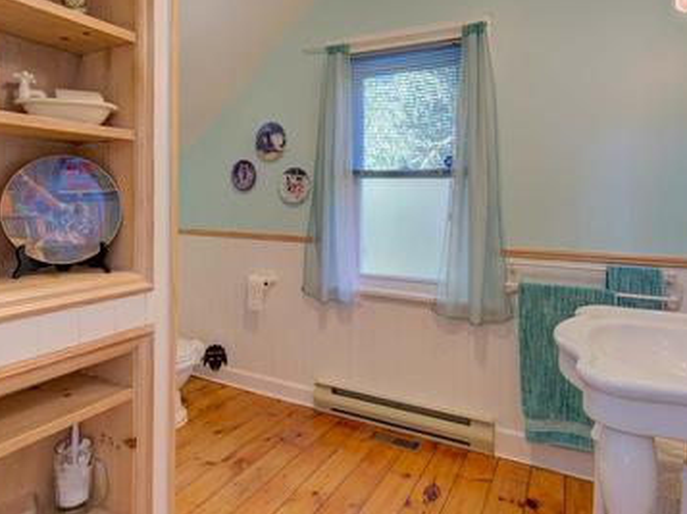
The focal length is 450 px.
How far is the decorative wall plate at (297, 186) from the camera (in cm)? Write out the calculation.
Endpoints: (295, 166), (295, 206)
True size ≈ 22.6 cm
Size in the image = 206 − 166 = 40 px
Distance from the camera = focal length × true size ÷ size in the image = 450 × 22.6 ÷ 40 = 254.2 cm
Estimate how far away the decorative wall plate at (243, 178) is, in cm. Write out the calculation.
Endpoints: (243, 159), (243, 192)
True size ≈ 20.2 cm
Size in the image = 192 − 159 = 33 px
Distance from the camera = focal length × true size ÷ size in the image = 450 × 20.2 ÷ 33 = 275.5 cm
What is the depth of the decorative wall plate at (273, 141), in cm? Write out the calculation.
Endpoints: (270, 121), (270, 161)
True size ≈ 23.5 cm
Size in the image = 161 − 121 = 40 px
Distance from the camera = focal length × true size ÷ size in the image = 450 × 23.5 ÷ 40 = 264.4 cm
